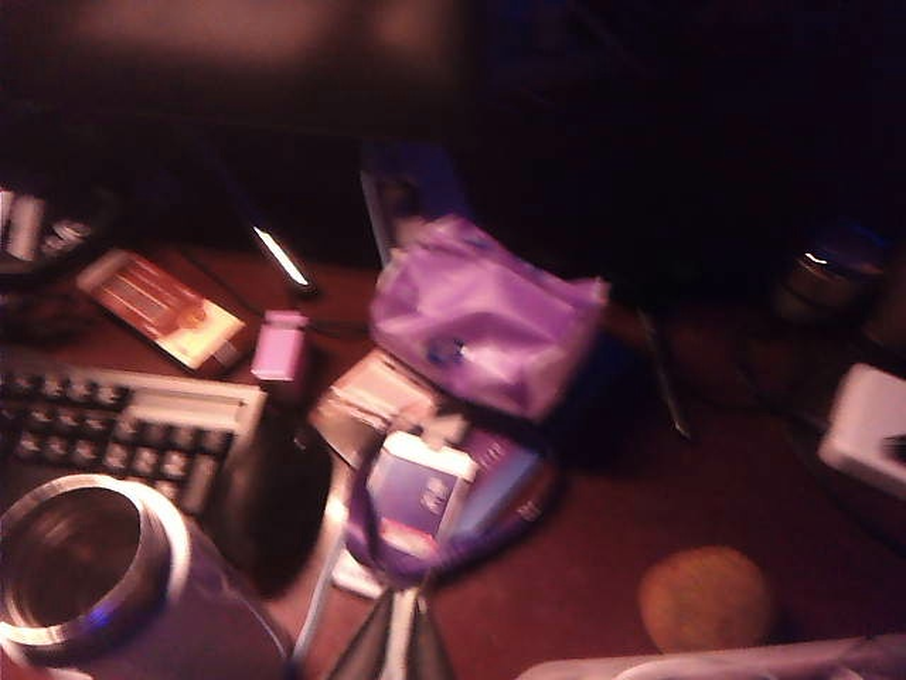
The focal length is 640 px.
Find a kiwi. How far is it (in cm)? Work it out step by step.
Pixel: (704, 597)
Endpoints: (639, 603), (772, 593)
Apparent size = √((772 − 639)² + (603 − 593)²) = 133 px
Physical size ≈ 7.1 cm
Distance = focal length × physical size / apparent size = 640 × 7.1 / 133 = 34.2 cm
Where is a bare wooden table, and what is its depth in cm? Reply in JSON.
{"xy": [595, 496], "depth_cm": 43.3}
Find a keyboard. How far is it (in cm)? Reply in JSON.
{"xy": [129, 427], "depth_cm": 42.3}
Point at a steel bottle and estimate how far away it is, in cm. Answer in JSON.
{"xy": [99, 581], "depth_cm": 22.2}
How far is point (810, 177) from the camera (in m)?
0.61
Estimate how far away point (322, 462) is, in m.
0.43
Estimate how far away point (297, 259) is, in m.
0.54
